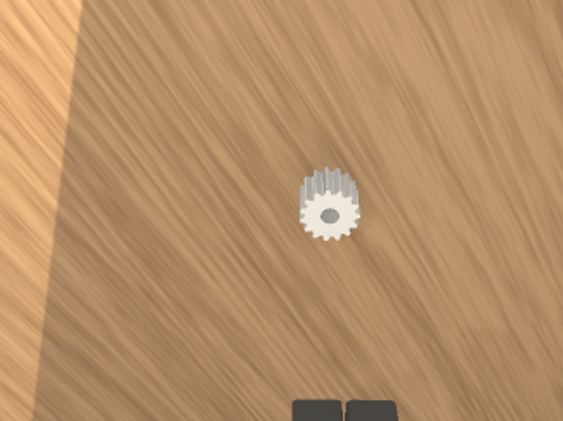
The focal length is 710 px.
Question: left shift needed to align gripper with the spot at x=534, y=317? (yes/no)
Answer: No.

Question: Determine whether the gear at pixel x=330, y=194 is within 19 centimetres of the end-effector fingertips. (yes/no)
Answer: Yes.

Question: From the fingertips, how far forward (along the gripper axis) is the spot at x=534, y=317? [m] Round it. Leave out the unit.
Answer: 0.13

